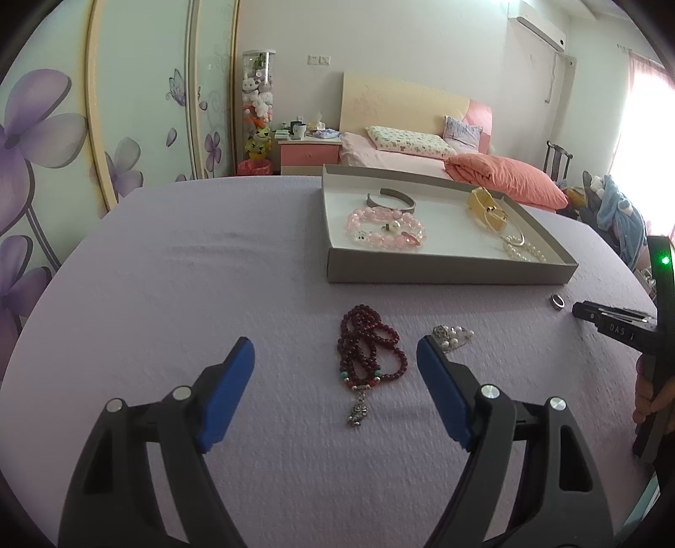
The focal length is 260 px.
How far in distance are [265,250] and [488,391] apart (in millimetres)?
216

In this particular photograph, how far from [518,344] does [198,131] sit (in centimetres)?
153.2

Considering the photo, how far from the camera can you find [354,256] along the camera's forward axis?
194 mm

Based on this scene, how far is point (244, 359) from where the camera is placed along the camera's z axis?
9.7 centimetres

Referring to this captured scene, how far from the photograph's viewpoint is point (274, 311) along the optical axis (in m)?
0.186

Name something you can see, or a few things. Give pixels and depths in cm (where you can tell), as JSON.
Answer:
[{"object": "tray", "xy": [452, 270], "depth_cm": 21.1}, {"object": "ring", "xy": [558, 300]}, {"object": "dark red bead bracelet", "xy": [369, 354]}]

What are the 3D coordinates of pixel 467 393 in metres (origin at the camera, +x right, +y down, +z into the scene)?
(0.042, 0.038, 0.070)

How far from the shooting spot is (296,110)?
5.938 feet

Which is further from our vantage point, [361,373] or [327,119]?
[327,119]

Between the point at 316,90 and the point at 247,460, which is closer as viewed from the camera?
the point at 247,460

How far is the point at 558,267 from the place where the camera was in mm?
219

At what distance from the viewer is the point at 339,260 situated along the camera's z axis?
0.197m

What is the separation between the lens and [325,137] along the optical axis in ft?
5.767

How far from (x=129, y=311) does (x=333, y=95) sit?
2200 millimetres

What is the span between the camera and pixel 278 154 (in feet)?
6.154

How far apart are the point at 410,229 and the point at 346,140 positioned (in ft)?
5.751

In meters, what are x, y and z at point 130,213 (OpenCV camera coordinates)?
(-0.304, -0.091, 0.284)

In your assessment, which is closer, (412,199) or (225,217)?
(225,217)
